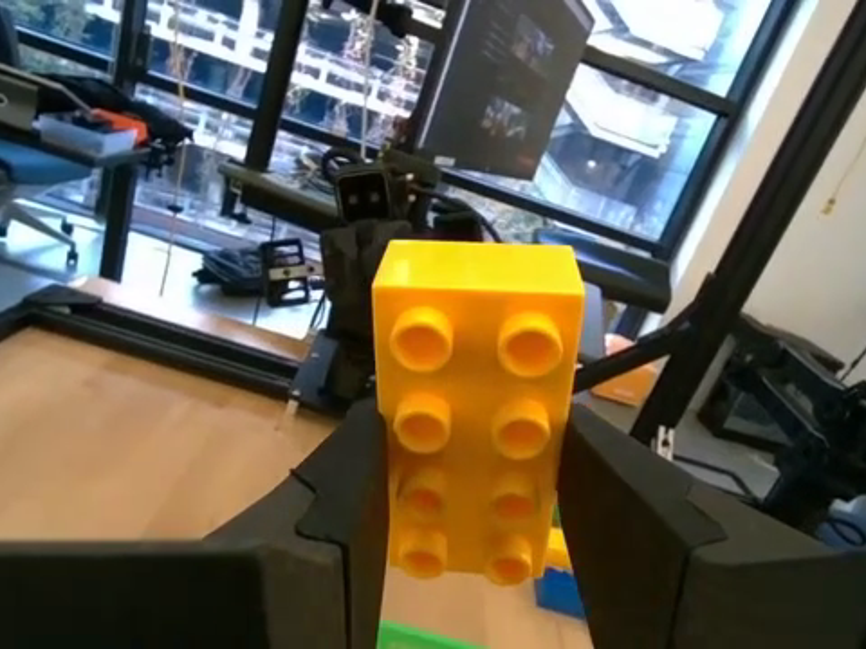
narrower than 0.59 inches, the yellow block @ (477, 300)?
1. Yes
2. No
2

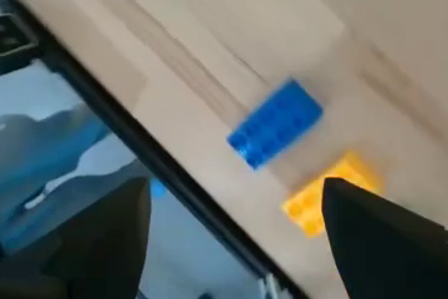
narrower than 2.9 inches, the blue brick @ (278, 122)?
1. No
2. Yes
2

